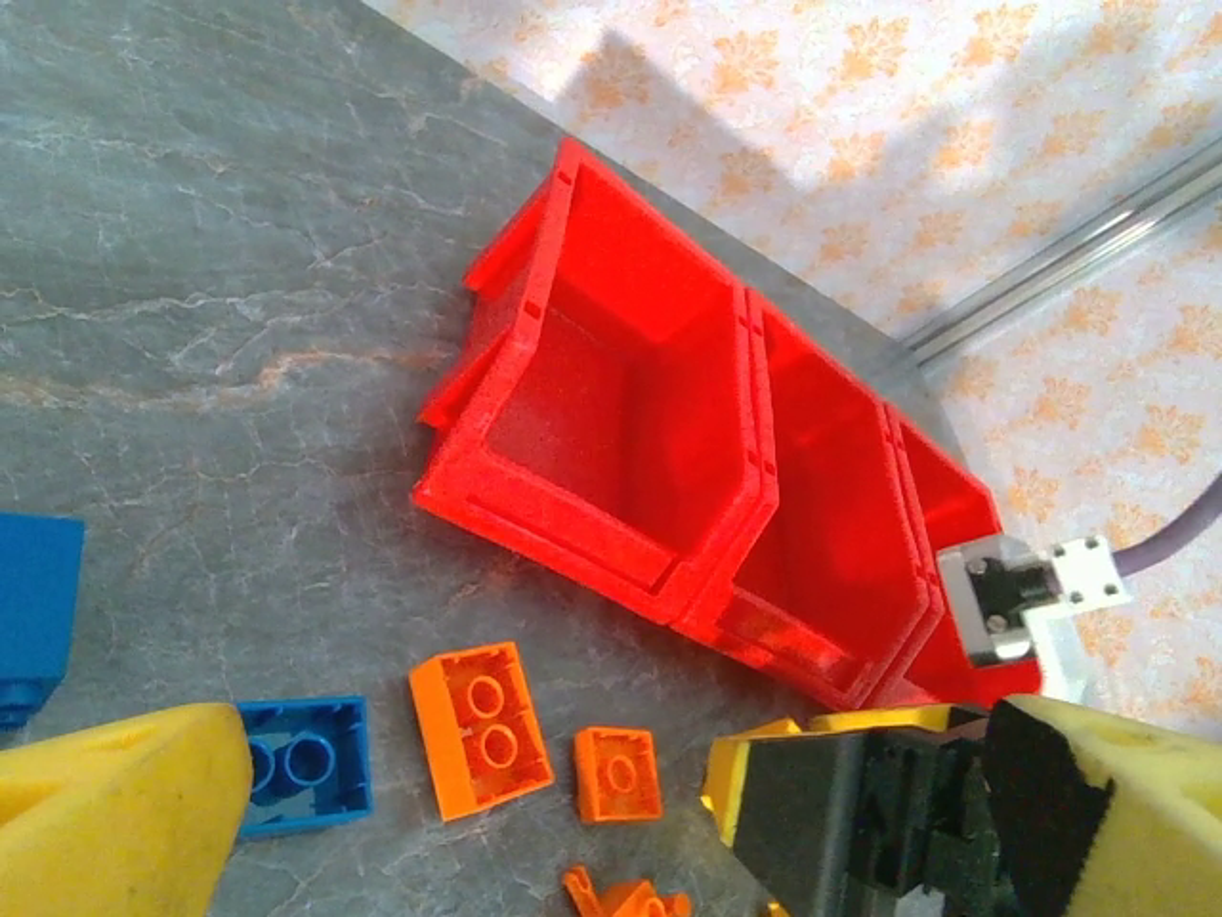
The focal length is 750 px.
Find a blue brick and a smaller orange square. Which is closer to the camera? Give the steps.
Blue brick: pixel (41, 549), depth ≈ 17.2 cm
Smaller orange square: pixel (617, 765), depth ≈ 28.0 cm
Compare the depths: 17.2 < 28.0
Closer: blue brick
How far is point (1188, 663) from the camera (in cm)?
60.4
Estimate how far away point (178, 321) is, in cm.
25.8
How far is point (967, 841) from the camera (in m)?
0.20
